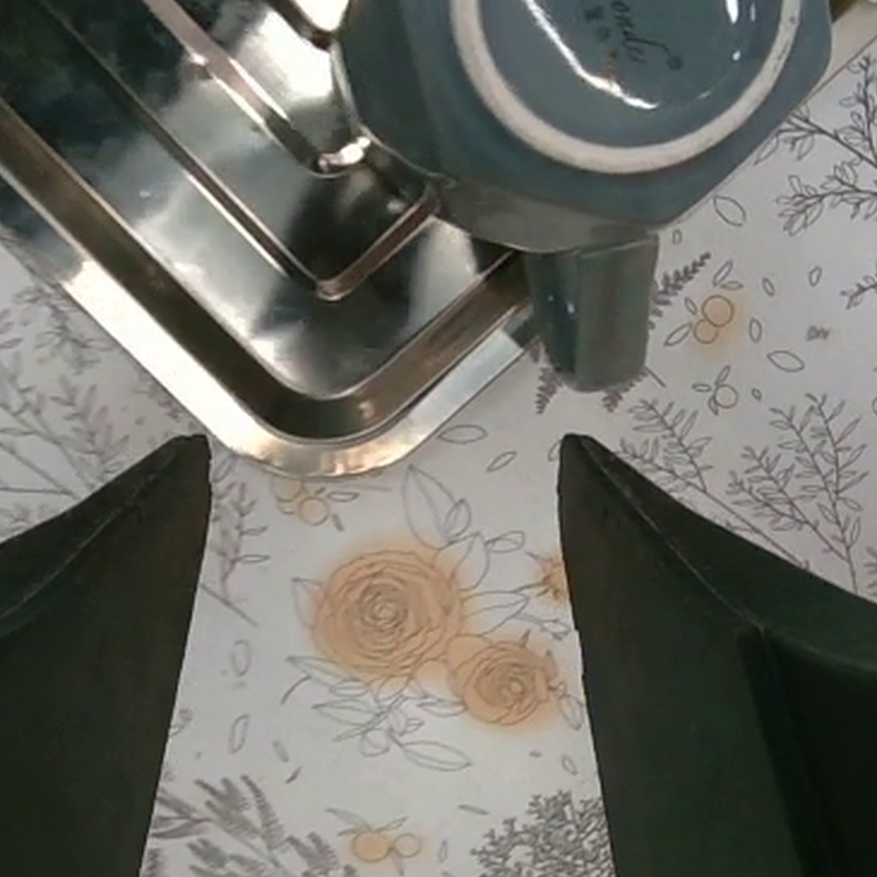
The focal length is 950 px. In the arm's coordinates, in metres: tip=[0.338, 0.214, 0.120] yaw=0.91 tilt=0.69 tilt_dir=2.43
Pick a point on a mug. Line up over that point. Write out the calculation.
Mug: pixel (585, 20)
Spot straight below the gripper: (370, 333)
Error right in the image ≈ 0.027 m
Error up in the image ≈ 0.064 m
Image right, in the arm's axes = (cos(yaw), sin(yaw)) = (cos(0.91), sin(0.91)) = (0.614, 0.790)
Image up, in the arm's axes = (-sin(yaw), cos(yaw)) = (-0.790, 0.614)
Move = error right × image right + error up × image up = 0.027 × (0.614, 0.790) + 0.064 × (-0.790, 0.614) = (-0.034, 0.061) m
Goal = tip + move = (0.338, 0.214) + (-0.034, 0.061) = (0.304, 0.275) m
Distance to move = √((-0.034)² + 0.061²) = 0.070 m
Lined up already (within 0.02 m)? 0.070 ≥ 0.02, so no
